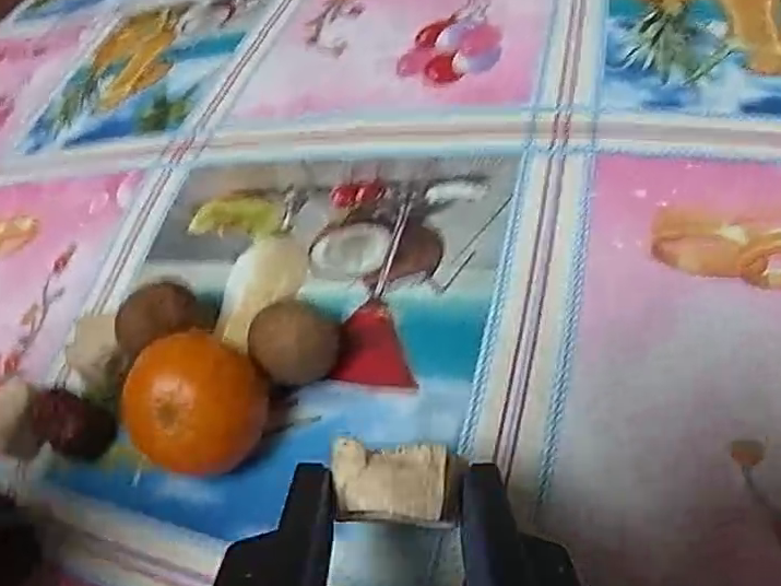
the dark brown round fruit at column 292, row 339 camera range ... 16 centimeters.
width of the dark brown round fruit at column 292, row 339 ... 2 centimeters.
